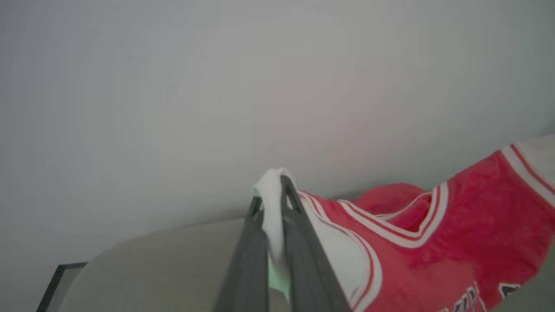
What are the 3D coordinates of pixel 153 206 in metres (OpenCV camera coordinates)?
(-0.254, 0.117, 0.443)

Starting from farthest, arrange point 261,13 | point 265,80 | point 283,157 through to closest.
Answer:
point 283,157 > point 265,80 > point 261,13

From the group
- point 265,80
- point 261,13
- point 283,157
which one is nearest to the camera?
point 261,13

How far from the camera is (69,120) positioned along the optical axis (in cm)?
32.0

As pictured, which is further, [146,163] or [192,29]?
[146,163]

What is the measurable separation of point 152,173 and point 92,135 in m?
0.11

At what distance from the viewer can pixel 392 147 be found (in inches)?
16.74

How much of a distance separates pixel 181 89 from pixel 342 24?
256 mm

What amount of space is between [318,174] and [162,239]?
1.033 ft

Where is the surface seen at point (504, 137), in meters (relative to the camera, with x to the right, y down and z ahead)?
(0.460, -0.026, 0.402)

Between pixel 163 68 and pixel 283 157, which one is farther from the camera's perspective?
pixel 283 157

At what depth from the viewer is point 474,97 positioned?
1.251ft

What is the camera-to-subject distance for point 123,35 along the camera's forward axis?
273 millimetres

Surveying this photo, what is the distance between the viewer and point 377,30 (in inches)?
12.26

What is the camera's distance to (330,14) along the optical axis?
0.951 ft

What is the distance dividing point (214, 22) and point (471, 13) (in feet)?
1.27

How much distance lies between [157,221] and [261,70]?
39.7 centimetres

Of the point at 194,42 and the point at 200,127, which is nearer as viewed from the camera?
the point at 194,42

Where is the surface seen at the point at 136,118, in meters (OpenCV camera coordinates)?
(-0.221, -0.050, 0.336)

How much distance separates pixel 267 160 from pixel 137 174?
24.3 centimetres

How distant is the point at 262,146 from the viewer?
390mm

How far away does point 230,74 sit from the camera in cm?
32.1

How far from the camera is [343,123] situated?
386 mm
